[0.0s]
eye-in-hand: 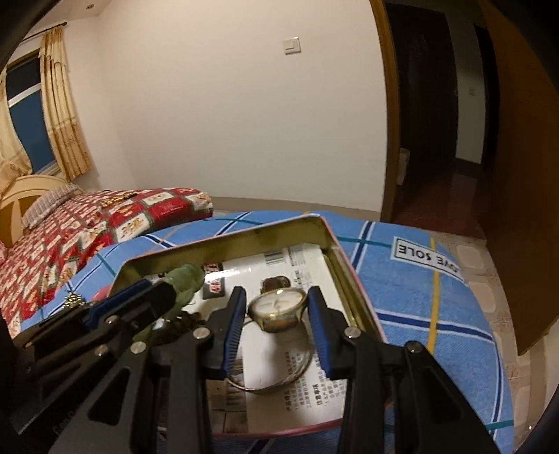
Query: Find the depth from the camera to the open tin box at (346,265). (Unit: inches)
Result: The open tin box at (346,265) sits about 5.0 inches away.
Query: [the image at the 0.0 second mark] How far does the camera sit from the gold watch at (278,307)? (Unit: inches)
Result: The depth is 4.4 inches.
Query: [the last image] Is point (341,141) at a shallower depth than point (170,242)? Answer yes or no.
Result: No.
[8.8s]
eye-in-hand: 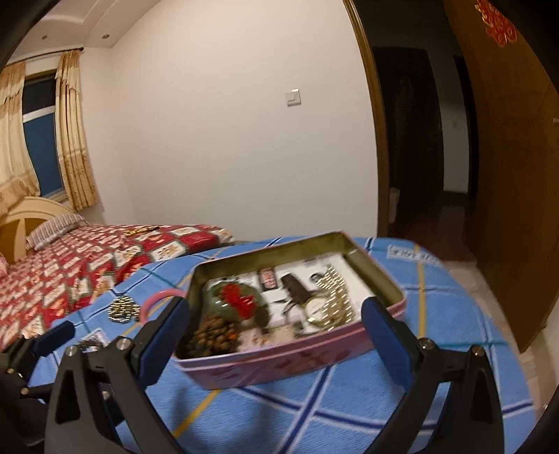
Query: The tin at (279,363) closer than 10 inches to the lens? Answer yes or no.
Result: Yes.
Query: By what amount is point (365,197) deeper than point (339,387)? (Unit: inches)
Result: My estimate is 40.2 inches.
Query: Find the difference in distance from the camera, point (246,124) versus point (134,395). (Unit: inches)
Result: 46.0 inches.
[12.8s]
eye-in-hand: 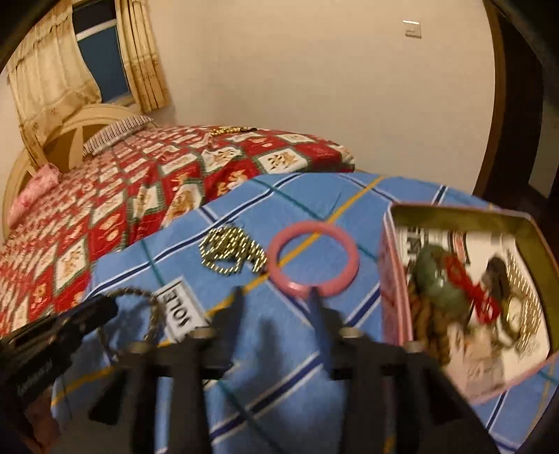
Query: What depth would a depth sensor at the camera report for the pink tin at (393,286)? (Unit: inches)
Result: I'd say 4.5 inches.
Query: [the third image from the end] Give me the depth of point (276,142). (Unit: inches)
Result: 45.1 inches.
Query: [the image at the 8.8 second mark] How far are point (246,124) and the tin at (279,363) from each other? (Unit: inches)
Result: About 53.4 inches, straight-line.
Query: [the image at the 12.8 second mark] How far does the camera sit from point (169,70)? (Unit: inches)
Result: Estimated at 55.7 inches.
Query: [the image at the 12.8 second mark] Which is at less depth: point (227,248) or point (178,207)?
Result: Point (227,248) is the nearer one.
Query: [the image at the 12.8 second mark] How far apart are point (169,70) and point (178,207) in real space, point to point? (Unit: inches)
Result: Straight line: 84.9 inches.
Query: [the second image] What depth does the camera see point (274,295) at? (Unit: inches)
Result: Somewhere near 10.0 inches.
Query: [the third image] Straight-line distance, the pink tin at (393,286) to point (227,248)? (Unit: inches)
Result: About 5.5 inches.
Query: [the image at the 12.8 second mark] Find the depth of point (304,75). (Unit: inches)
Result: Estimated at 41.6 inches.
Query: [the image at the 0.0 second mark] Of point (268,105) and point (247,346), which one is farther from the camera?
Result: The more distant is point (268,105).
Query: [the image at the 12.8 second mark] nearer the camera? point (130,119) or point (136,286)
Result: I'd say point (136,286).
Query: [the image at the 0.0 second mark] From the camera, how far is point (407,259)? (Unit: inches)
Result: I'd estimate 6.7 inches.
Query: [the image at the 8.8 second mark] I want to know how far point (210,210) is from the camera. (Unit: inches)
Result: Around 64.0 inches.
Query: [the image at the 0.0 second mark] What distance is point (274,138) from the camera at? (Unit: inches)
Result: I'd estimate 44.6 inches.
